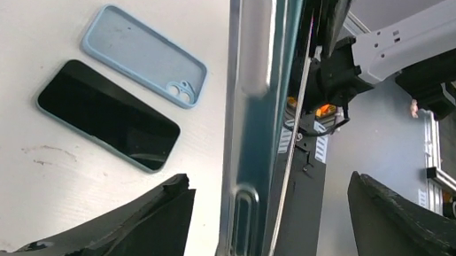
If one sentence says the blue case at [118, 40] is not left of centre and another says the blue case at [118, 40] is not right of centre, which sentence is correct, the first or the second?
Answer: the second
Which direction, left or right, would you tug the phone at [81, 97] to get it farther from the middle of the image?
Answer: left
